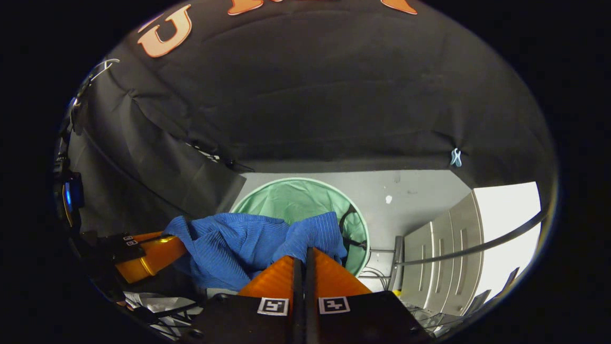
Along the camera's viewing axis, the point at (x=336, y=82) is 55.2 centimetres out.
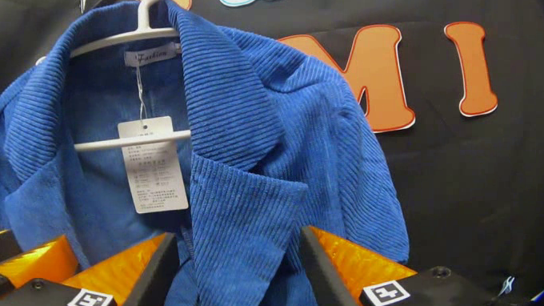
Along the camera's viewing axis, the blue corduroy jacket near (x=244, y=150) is 17.6 centimetres out.
